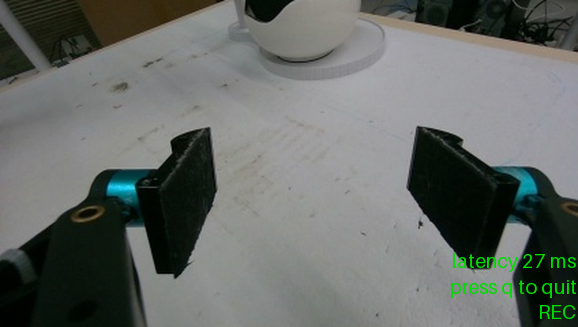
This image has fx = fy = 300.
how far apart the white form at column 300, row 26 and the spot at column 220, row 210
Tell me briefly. 200 millimeters or so.
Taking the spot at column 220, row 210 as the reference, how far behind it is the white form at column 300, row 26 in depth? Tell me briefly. Around 73 millimeters deeper.
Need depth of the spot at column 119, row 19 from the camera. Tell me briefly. About 1632 millimeters.
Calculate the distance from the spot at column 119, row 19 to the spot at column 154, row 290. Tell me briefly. Close to 1895 millimeters.
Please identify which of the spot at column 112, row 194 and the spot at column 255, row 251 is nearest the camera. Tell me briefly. Looks like the spot at column 112, row 194.
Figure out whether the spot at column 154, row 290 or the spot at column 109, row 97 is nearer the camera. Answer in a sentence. The spot at column 154, row 290 sits closer.
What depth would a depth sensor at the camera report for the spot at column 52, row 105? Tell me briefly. Close to 399 millimeters.
